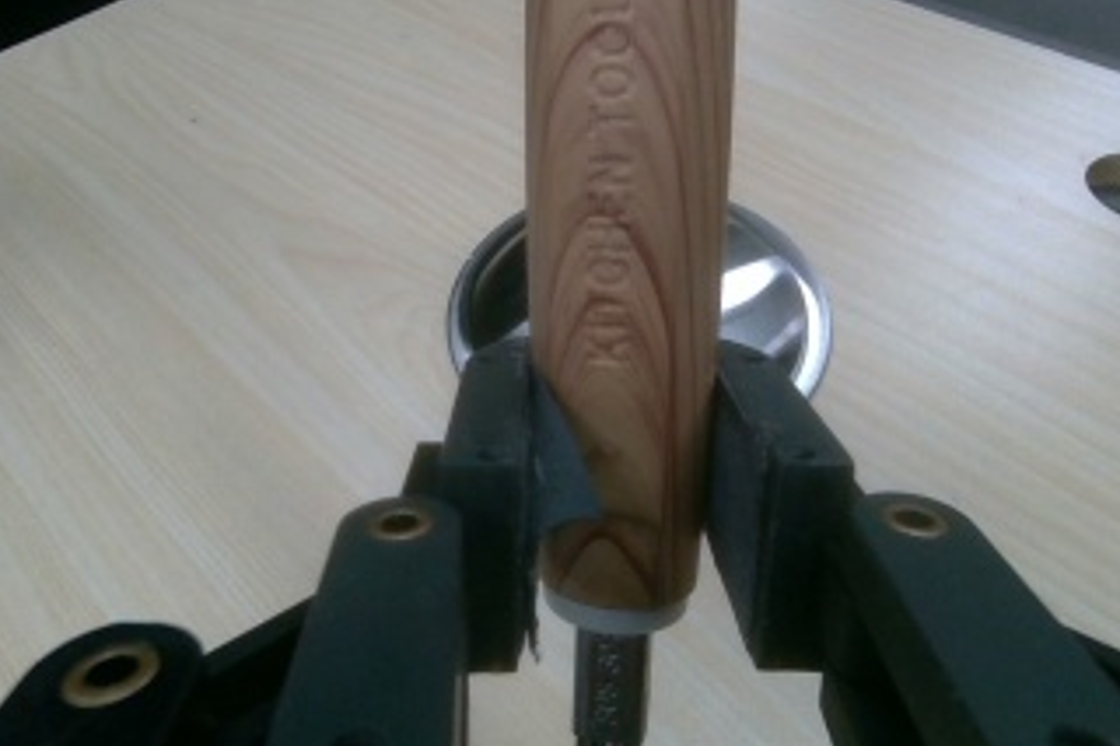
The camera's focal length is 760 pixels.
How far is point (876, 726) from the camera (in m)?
0.064
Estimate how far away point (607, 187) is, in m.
0.081
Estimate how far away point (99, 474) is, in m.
0.269
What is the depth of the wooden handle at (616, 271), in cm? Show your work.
Actual size ≈ 2.2 cm
Edges: (530, 271), (719, 271)
Apparent size = 719 - 530 = 189 px
Distance = focal length · actual size / apparent size = 760 · 2.2 / 189 = 8.8 cm
